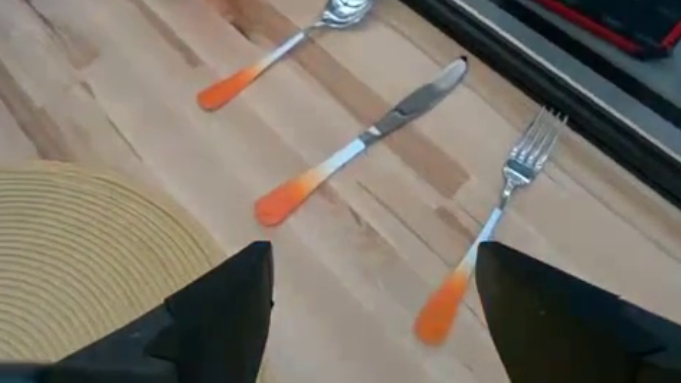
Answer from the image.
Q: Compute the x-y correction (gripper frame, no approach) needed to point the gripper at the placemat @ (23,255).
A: It's 9.1 inches left and 4.2 inches down in the gripper's frame.
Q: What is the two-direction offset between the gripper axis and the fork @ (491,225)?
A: The sideways and vertical offset from the gripper's axis to the fork @ (491,225) is 4.0 inches right and 3.7 inches down.
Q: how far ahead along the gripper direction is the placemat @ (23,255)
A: Around 7.6 inches to go.
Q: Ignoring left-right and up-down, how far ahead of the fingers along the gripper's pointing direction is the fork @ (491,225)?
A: About 8.7 inches, forward only.
